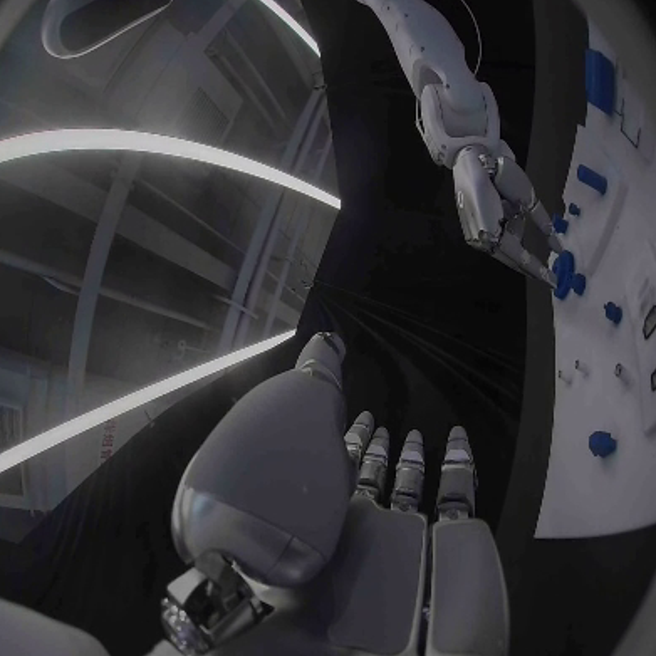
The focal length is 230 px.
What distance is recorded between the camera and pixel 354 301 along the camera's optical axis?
1.523 metres

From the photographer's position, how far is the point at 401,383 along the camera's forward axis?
1.068 meters

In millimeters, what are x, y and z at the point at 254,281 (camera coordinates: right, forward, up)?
(-832, 2473, 440)

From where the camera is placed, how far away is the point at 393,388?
3.477ft

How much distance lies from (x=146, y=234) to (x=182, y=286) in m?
0.673

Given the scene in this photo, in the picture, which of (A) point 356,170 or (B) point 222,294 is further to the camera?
(B) point 222,294

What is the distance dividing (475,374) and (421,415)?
14.36 inches

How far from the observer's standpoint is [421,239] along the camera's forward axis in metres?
1.356

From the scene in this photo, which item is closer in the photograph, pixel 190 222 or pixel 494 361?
pixel 494 361

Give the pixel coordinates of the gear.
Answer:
(569, 270)

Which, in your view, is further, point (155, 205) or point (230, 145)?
point (230, 145)

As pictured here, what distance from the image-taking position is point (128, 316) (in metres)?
1.773

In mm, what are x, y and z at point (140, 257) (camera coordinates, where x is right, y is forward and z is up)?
(-1810, 1714, 605)

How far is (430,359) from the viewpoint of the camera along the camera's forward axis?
1.122 m

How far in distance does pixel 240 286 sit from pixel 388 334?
1796 millimetres

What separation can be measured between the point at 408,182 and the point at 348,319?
2.689 ft

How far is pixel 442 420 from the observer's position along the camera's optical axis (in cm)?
91.4

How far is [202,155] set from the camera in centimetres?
132.5
